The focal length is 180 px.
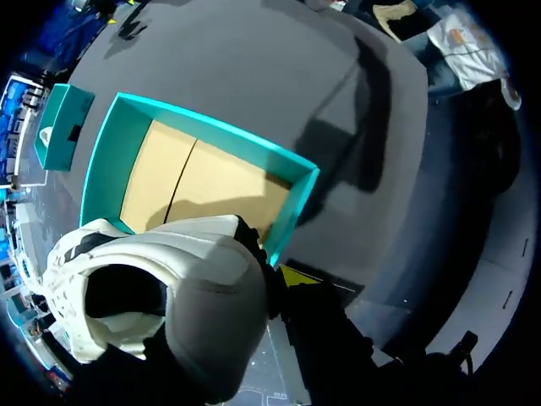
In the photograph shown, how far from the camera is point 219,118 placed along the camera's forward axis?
0.336m

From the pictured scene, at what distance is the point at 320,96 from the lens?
32.3cm

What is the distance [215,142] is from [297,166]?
0.156 metres

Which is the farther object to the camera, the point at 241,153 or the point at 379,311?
the point at 379,311

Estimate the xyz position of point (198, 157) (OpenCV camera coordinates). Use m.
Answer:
(-0.130, -0.087, 0.335)

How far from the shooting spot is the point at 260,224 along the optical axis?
34.0cm

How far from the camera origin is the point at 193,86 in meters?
0.333

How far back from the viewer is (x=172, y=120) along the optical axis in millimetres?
263

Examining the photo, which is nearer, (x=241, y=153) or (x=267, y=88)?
(x=241, y=153)

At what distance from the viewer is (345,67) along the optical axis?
1.025 ft

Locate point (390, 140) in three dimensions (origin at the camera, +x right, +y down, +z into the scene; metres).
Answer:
(0.298, -0.141, 0.322)

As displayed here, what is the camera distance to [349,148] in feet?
1.079

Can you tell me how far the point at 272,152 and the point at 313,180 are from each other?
0.058 metres

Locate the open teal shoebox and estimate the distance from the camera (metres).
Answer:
(291, 215), 0.210 metres

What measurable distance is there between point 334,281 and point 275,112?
384 mm

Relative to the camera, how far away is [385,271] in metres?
0.344

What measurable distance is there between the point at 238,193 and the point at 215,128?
147mm

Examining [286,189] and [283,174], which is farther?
[286,189]
